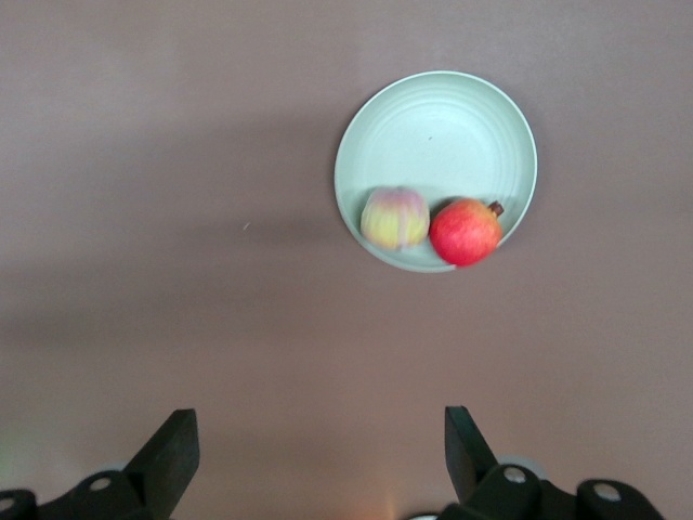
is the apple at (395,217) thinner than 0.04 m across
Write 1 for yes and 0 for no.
0
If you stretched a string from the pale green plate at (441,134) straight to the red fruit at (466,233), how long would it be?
around 0.119 m
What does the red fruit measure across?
around 0.076 m
